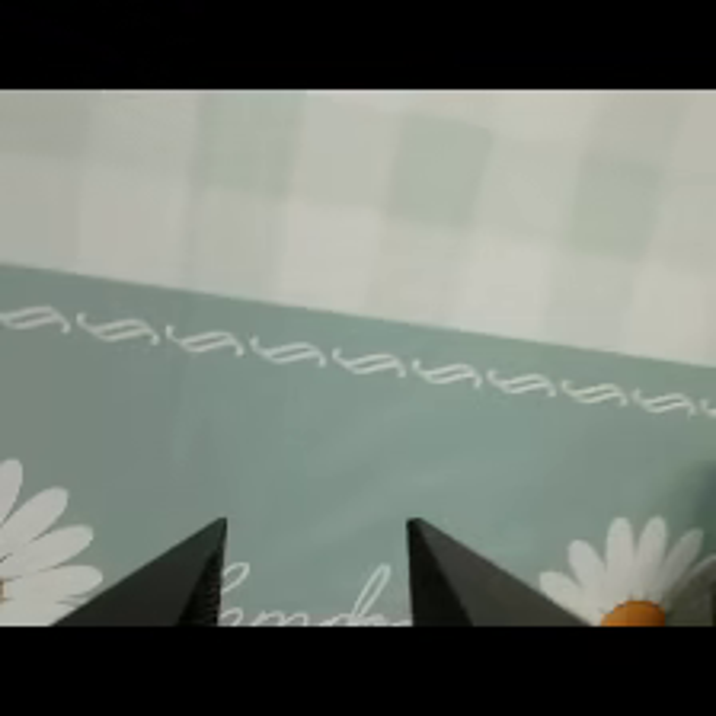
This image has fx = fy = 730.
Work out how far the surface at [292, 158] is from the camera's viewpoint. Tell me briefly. Roughly 30.3 centimetres from the viewpoint.
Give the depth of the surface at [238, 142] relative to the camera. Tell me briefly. 29.8 centimetres from the camera.
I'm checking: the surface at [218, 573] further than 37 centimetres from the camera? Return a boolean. False
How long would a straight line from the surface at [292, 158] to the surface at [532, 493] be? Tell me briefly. About 19.0 centimetres.
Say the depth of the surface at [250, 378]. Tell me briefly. Looks like 32.1 centimetres.
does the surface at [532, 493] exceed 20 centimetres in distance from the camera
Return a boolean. True
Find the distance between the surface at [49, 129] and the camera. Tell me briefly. Looks like 28.8 centimetres.
